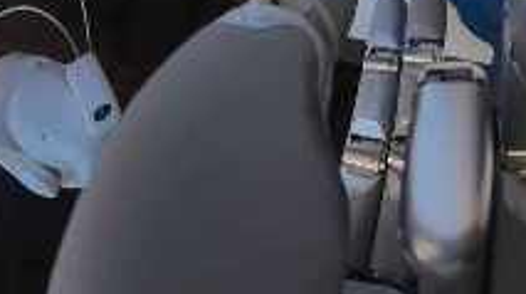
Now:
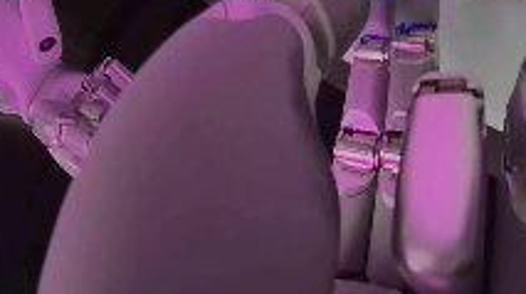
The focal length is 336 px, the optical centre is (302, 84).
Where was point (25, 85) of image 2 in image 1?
[85, 158]
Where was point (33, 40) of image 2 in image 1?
[86, 111]
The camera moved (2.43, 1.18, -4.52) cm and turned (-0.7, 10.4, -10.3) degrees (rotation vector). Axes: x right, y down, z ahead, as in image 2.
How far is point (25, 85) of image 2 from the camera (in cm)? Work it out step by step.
In image 1: (85, 158)
Lens distortion: too large to triangulate
Estimated depth ≈ 26.7 cm
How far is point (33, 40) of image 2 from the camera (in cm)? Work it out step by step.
In image 1: (86, 111)
Lens distortion: too large to triangulate
Estimated depth ≈ 26.3 cm
